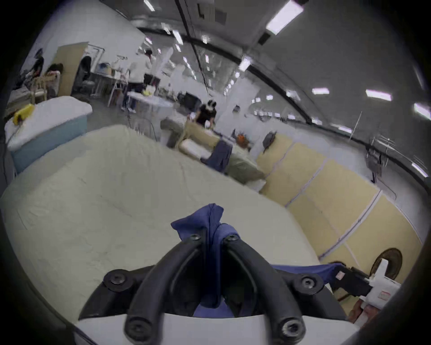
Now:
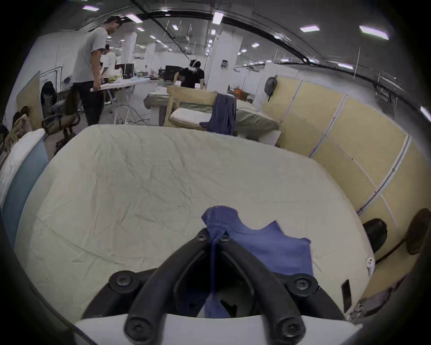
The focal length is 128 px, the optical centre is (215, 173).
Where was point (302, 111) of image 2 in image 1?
[288, 167]
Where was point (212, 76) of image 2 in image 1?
[222, 117]
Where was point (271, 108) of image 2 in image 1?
[263, 160]
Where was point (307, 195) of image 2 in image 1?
[266, 227]
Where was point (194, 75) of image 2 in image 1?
[208, 114]
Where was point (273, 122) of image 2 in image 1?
[261, 172]
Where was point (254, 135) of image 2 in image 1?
[242, 179]
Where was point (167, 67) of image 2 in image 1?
[187, 93]
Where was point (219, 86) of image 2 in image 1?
[226, 128]
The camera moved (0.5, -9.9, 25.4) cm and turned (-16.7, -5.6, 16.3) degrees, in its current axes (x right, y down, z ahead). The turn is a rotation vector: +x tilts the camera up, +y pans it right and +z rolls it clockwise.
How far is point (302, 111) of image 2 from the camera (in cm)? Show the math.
Match in image 1: (288, 167)
Lens distortion: too large to triangulate
Depth by eye ≈ 159.9 cm
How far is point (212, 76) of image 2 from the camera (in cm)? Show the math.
Match in image 1: (222, 117)
Lens distortion: too large to triangulate
Depth by eye ≈ 484.5 cm
